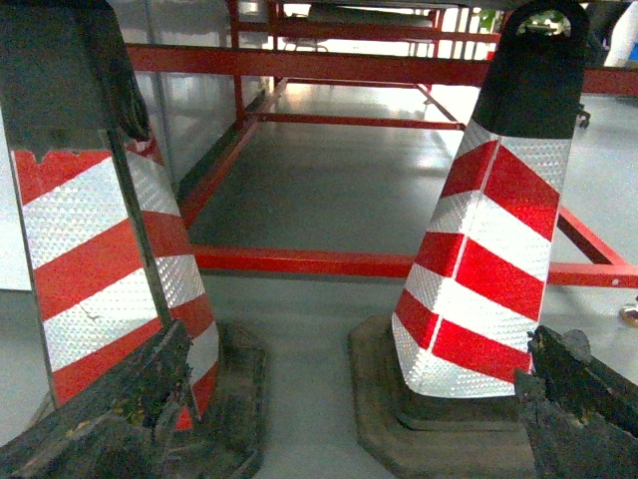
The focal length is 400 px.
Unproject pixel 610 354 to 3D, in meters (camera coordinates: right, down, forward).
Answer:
(0.616, 0.230, 0.881)

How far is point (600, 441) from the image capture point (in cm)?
7.4

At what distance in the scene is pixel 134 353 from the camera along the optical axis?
9.5 centimetres

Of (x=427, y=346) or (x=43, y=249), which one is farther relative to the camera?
(x=427, y=346)

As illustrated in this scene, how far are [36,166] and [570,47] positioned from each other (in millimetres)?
583

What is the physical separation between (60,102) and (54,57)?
0.039 m

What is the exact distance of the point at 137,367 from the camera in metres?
0.080

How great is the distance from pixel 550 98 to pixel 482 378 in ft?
1.335

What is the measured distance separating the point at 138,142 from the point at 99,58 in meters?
0.087

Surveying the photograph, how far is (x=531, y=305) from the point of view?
57.5 centimetres

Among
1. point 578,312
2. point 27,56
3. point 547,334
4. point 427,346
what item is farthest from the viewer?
point 578,312

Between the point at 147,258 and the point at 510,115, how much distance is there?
448 mm

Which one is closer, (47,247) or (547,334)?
(547,334)

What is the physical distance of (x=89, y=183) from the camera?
40.8 centimetres

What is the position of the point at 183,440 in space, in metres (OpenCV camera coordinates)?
(-0.209, 0.275, 0.579)

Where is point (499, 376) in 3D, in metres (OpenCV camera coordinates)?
(0.263, 0.196, 0.621)

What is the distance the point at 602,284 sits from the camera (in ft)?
2.953

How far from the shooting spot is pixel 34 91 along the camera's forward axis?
1.237 feet

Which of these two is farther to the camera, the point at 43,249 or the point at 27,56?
the point at 43,249

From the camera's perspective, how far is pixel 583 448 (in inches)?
3.08

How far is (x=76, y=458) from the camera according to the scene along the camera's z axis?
63 mm

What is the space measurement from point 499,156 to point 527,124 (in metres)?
0.046

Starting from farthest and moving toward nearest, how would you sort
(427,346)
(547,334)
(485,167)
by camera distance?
(427,346) > (485,167) > (547,334)
